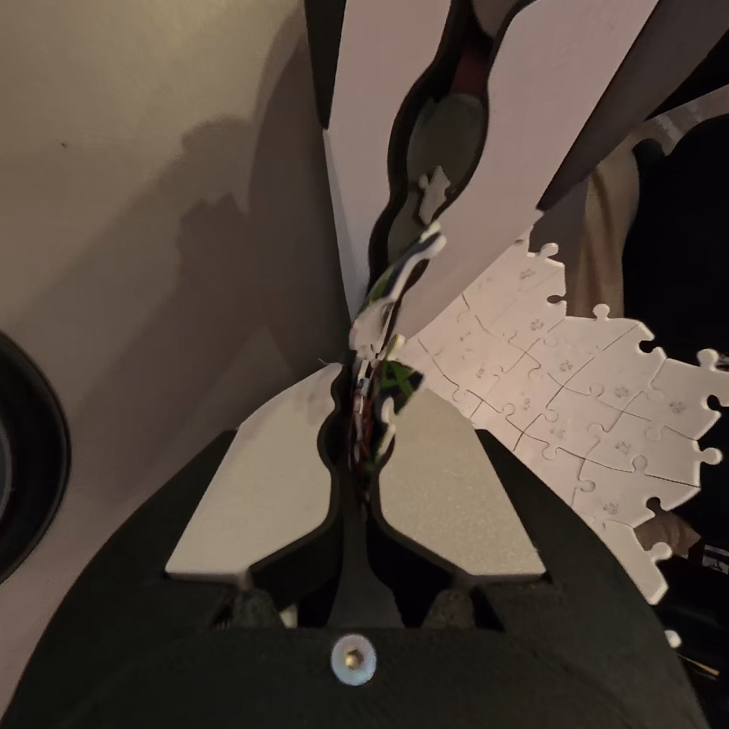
depth to the point at (343, 302): 160 mm
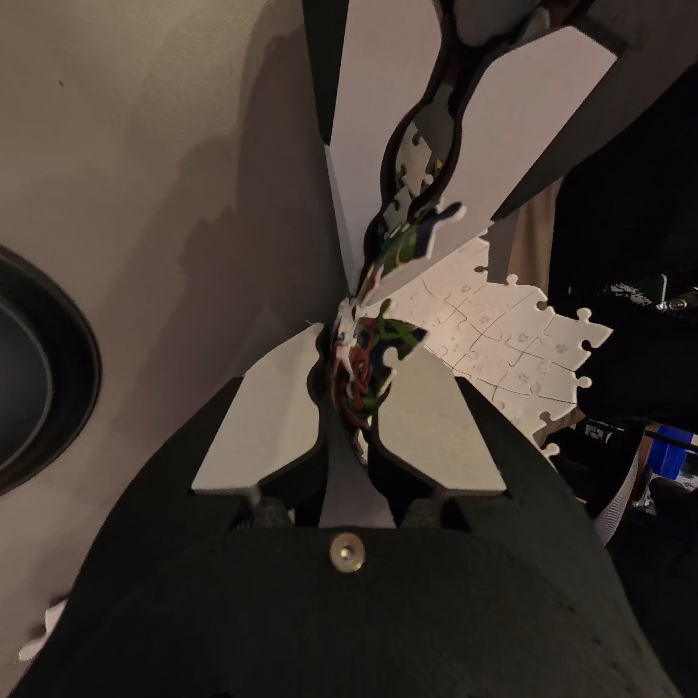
depth to the point at (25, 260): 90 mm
